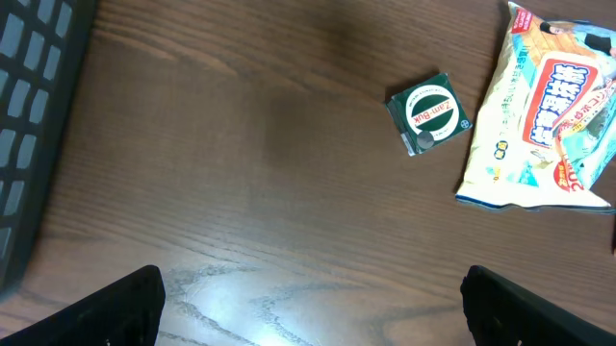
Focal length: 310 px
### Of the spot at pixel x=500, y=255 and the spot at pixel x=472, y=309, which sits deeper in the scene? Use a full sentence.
Of the pair the spot at pixel x=500, y=255 and the spot at pixel x=472, y=309, the one farther out is the spot at pixel x=500, y=255.

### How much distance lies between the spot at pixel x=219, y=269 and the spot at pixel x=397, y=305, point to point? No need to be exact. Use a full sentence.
The spot at pixel x=219, y=269 and the spot at pixel x=397, y=305 sit about 18 centimeters from each other.

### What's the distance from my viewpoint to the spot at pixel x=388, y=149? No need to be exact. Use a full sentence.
Relative to the camera, the spot at pixel x=388, y=149 sits at a depth of 32 centimeters.

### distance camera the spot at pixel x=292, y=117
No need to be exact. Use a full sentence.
The depth of the spot at pixel x=292, y=117 is 31 centimeters.

